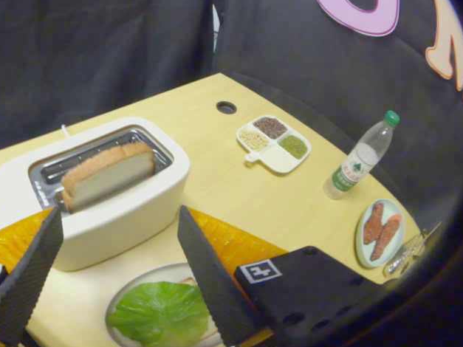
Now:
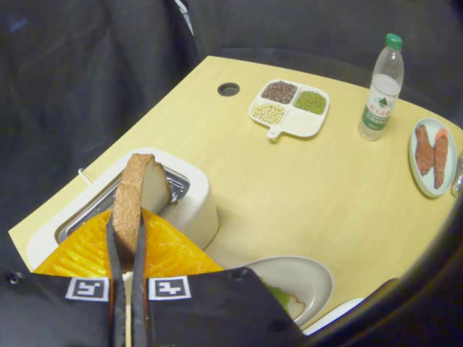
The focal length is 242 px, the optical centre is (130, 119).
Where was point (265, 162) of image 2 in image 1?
[231, 181]
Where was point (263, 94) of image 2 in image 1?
[256, 123]
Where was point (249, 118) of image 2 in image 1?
[234, 137]
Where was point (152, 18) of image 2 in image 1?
[187, 21]
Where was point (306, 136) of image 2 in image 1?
[278, 171]
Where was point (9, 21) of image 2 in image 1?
out of view
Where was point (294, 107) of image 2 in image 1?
[277, 144]
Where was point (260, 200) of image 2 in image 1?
[214, 212]
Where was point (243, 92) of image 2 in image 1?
[238, 115]
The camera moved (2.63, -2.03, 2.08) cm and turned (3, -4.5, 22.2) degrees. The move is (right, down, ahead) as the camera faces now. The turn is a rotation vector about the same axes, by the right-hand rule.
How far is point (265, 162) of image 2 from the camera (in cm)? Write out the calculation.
Same point in image 1: (231, 181)
Lens distortion: too large to triangulate
Depth ≈ 37.1 cm
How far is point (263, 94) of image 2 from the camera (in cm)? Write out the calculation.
Same point in image 1: (256, 123)
Lens distortion: too large to triangulate
Depth ≈ 47.6 cm
